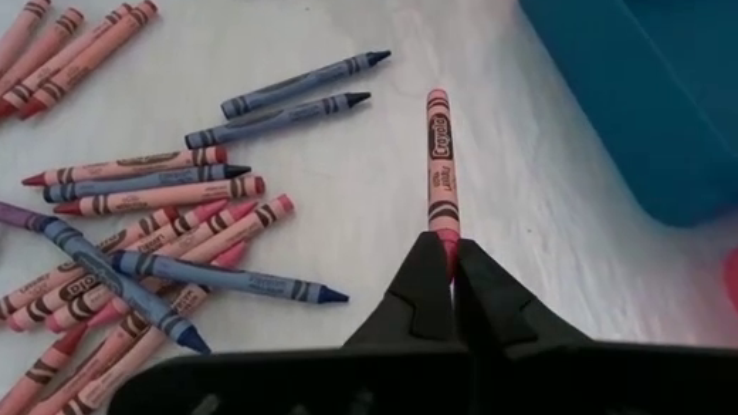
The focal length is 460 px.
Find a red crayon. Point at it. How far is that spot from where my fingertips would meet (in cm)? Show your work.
Where the fingertips would meet: pixel (448, 261), depth ≈ 10.9 cm
Red crayon: pixel (67, 78), depth ≈ 23.6 cm
Forward = object depth - fingertip depth = 23.6 - 10.9 = 12.7 cm
Right of the fingertips ≈ -18.5 cm
Down from the fingertips ≈ -7.2 cm
Straight-line distance = √(forward² + right² + down²) = √(12.7² + (-18.5)² + (-7.2)²) = 23.6 cm
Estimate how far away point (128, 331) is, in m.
0.178
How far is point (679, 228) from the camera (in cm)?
20.2
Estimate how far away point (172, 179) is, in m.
0.208
